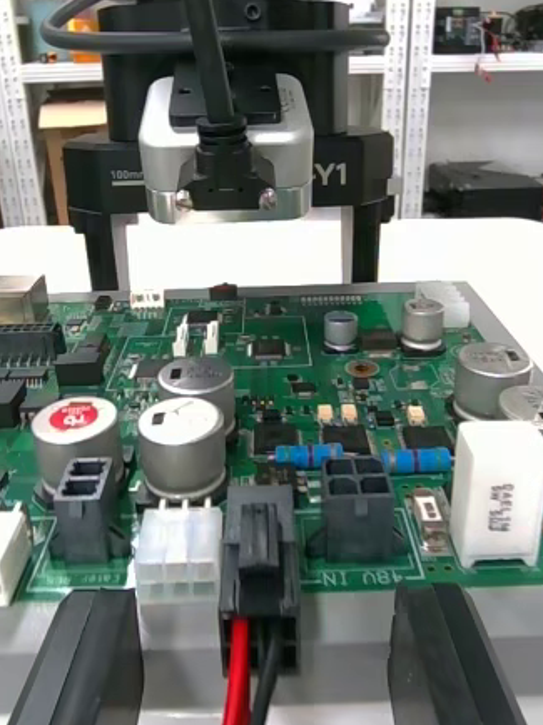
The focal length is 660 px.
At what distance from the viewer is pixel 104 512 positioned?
0.13m

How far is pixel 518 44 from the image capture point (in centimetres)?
230.7

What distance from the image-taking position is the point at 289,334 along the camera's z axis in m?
0.21

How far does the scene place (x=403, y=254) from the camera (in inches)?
27.72

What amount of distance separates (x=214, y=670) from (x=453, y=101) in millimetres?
2684

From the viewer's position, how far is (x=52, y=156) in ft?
7.36

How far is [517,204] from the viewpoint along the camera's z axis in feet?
7.59

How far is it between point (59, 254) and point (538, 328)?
0.50 m

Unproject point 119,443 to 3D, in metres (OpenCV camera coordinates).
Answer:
(-0.034, 0.018, 0.150)

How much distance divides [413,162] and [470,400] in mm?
2241

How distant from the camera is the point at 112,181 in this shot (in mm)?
217

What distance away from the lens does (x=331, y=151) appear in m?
0.21

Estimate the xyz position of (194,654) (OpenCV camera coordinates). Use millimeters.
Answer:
(-13, 48, 112)

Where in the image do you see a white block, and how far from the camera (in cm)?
(498, 488), 11.8 cm

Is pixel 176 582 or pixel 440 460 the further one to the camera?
pixel 440 460

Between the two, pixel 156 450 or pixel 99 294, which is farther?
pixel 99 294

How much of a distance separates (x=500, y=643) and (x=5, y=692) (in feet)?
0.27

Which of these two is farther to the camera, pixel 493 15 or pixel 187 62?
pixel 493 15
